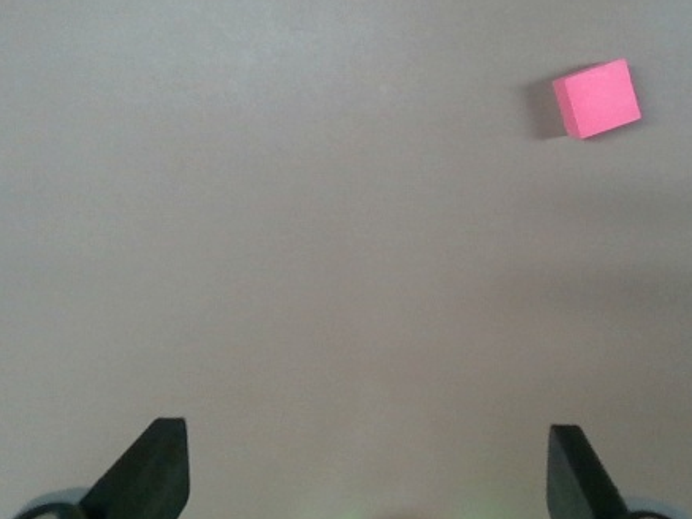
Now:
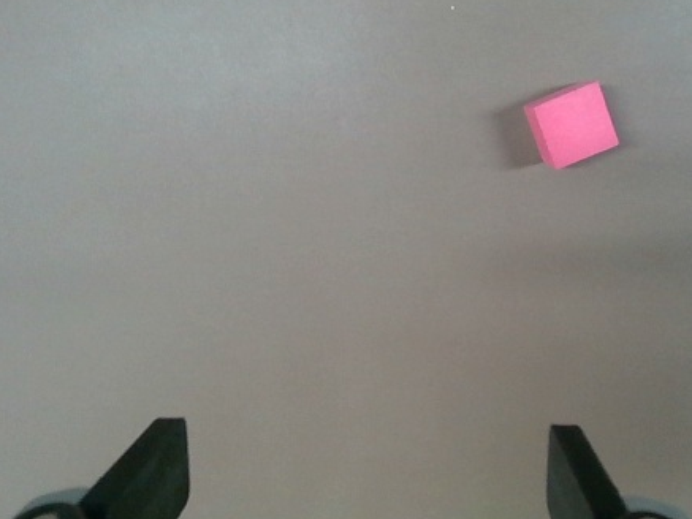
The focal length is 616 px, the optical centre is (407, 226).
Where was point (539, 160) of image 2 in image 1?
[564, 132]
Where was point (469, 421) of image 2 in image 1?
[483, 379]
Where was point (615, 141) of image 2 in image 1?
[637, 115]
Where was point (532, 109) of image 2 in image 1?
[562, 83]
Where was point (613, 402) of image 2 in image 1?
[620, 367]
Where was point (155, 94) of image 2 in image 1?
[208, 50]
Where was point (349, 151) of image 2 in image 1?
[387, 114]
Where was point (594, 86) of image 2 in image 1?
[621, 64]
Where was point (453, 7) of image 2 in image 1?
out of view
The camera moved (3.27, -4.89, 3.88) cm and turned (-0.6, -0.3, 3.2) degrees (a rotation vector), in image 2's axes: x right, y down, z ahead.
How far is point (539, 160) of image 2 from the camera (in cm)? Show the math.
In image 1: (564, 132)
Lens distortion: small
Without the rotation = (564, 132) rotated by (0.6, 0.3, -3.2) degrees = (562, 117)
Disparity in y = 117 - 160 = -43 px
Pixels from centre = 117 - 226 = -109 px
Depth = (focal length · move down - pixels from centre · move ahead) / disparity = (616 · (-4.89) - (-109) · 3.88) / (-43) = (-3012.24 - (-422.92)) / (-43) = -2589.32 / (-43) = 60.2 cm
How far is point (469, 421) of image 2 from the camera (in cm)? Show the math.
In image 1: (483, 379)
Lens distortion: small
Without the rotation = (483, 379) rotated by (0.6, 0.3, -3.2) degrees = (494, 368)
Disparity in y = 368 - 421 = -53 px
Pixels from centre = 368 - 226 = 142 px
Depth = (focal length · move down - pixels from centre · move ahead) / disparity = (616 · (-4.89) - 142 · 3.88) / (-53) = (-3012.24 - 550.96) / (-53) = -3563.2 / (-53) = 67.2 cm
